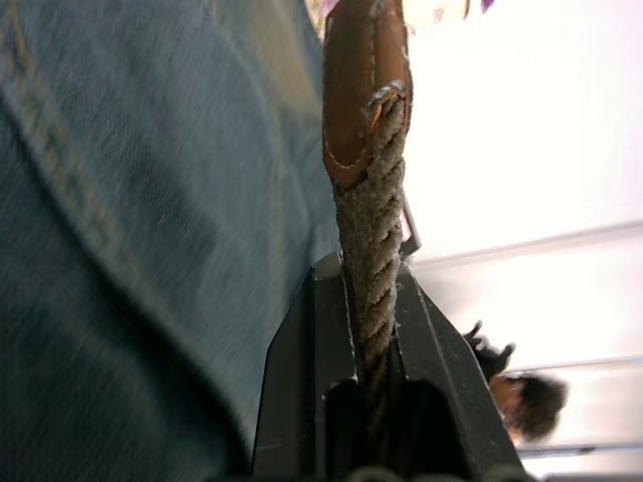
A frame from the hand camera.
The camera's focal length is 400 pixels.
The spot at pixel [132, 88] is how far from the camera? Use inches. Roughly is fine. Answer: 4
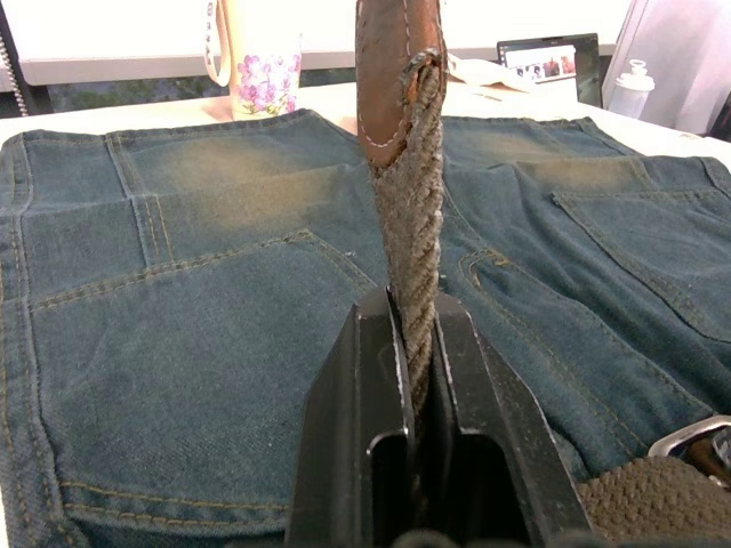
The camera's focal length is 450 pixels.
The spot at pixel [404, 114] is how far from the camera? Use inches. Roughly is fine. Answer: 3
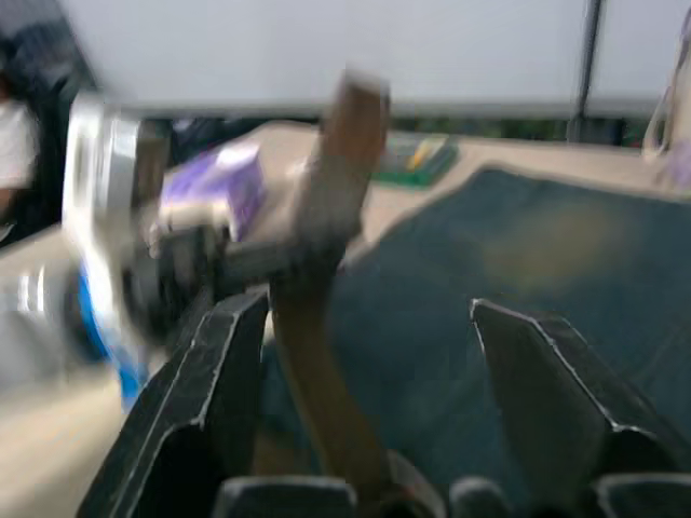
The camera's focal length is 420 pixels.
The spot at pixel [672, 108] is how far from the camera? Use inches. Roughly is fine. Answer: 15
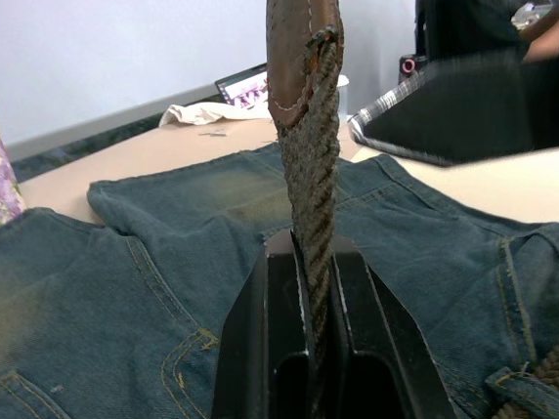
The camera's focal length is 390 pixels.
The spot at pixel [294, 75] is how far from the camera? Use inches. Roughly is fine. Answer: 3
